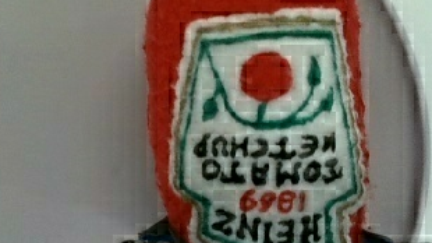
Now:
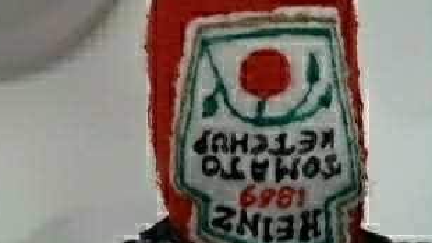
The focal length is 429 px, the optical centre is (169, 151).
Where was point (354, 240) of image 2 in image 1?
on the gripper
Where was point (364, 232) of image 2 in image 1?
on the gripper
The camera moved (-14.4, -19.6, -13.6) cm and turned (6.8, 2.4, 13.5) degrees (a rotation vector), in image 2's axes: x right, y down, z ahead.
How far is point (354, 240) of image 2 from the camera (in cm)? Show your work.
Match in image 1: it moves with the camera, so can't triangulate
Estimated depth ~ 13.6 cm
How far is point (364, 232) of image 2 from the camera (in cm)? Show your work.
Match in image 1: it moves with the camera, so can't triangulate
Estimated depth ~ 14.2 cm
